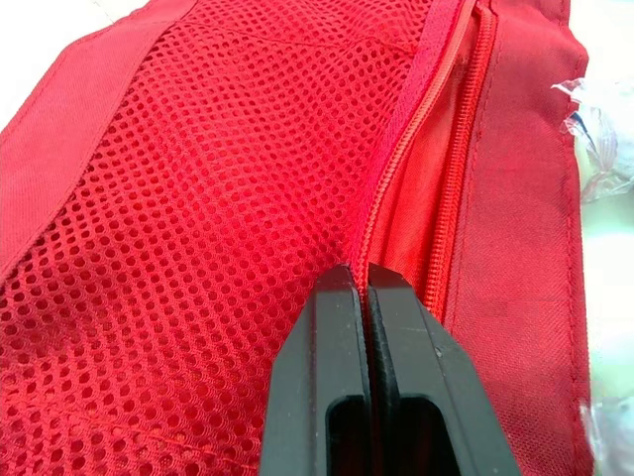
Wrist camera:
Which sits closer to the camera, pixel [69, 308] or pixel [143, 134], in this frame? Pixel [69, 308]
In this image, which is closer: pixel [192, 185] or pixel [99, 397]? Pixel [99, 397]
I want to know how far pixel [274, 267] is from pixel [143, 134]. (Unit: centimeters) 6.4 centimeters
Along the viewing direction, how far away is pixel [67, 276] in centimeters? 10.4 centimeters
